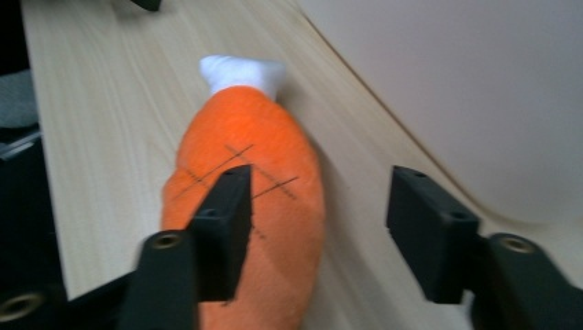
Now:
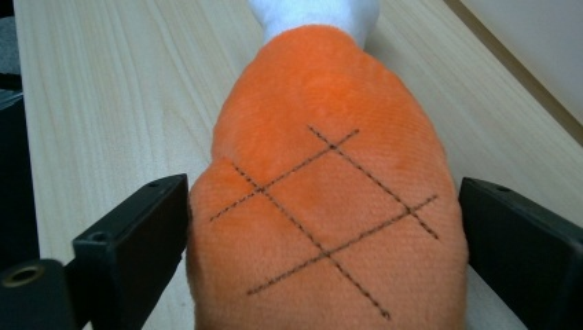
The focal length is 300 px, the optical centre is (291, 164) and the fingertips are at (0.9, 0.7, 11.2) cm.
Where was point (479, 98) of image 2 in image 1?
[358, 121]
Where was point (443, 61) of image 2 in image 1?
[337, 99]
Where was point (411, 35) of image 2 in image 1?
[317, 83]
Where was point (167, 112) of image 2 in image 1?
[149, 146]
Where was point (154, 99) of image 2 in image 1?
[140, 138]
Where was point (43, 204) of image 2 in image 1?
[61, 216]
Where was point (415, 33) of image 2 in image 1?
[320, 81]
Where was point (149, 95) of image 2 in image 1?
[136, 135]
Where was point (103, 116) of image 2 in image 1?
[103, 152]
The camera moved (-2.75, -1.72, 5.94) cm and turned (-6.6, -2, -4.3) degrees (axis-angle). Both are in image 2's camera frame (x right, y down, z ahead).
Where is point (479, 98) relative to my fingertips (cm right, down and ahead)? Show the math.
In image 1: (358, 121)
Lens distortion: small
With the camera's turn undone = (358, 121) rotated by (6.6, 2, 4.3) degrees = (375, 90)
Parallax in x = 375 - 479 = -104 px
Pixels from centre = 375 - 291 = 84 px
Depth = (focal length * move right - pixels from centre * move ahead) / parallax = (300 * (-2.75) - 84 * 5.94) / (-104) = (-825 - 498.96) / (-104) = -1323.96 / (-104) = 12.7 cm
Right of the camera = (x - centre x) * depth / focal length = (479 - 291) * 12.7 / 300 = 8.0 cm
Down from the camera = (y - centre y) * depth / focal length = (98 - 164) * 12.7 / 300 = -2.8 cm
From the fingertips = (right, down, depth) - fingertips = (8.0, -2.8, 12.7) - (0.9, 0.7, 11.2) = (7.1, -3.5, 1.5) cm
If I closed now, would that point be between the fingertips? no
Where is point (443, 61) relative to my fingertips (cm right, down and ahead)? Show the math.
In image 1: (337, 99)
Lens distortion: small
With the camera's turn undone = (337, 99) rotated by (6.6, 2, 4.3) degrees = (356, 65)
Parallax in x = 356 - 443 = -87 px
Pixels from centre = 356 - 291 = 65 px
Depth = (focal length * move right - pixels from centre * move ahead) / parallax = (300 * (-2.75) - 65 * 5.94) / (-87) = (-825 - 386.1) / (-87) = -1211.1 / (-87) = 13.9 cm
Right of the camera = (x - centre x) * depth / focal length = (443 - 291) * 13.9 / 300 = 7.0 cm
Down from the camera = (y - centre y) * depth / focal length = (61 - 164) * 13.9 / 300 = -4.8 cm
From the fingertips = (right, down, depth) - fingertips = (7.0, -4.8, 13.9) - (0.9, 0.7, 11.2) = (6.1, -5.5, 2.7) cm
If I closed now, would that point be between the fingertips? no
